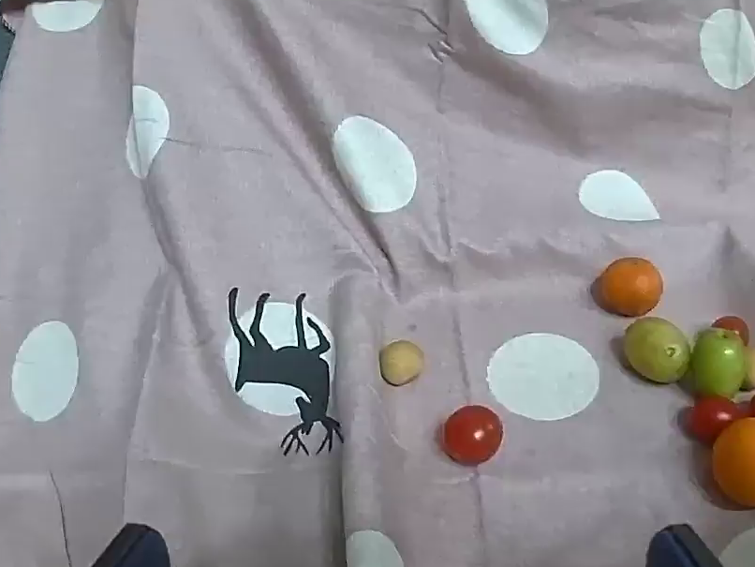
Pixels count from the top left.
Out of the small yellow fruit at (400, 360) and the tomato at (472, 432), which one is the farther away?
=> The small yellow fruit
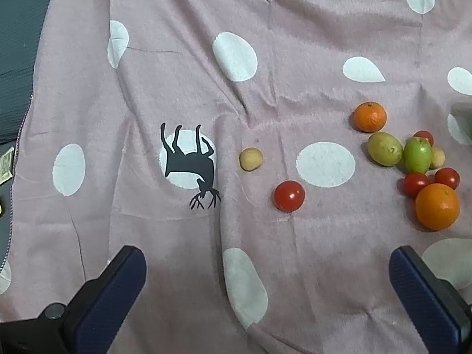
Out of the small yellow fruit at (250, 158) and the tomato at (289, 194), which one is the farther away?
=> The small yellow fruit
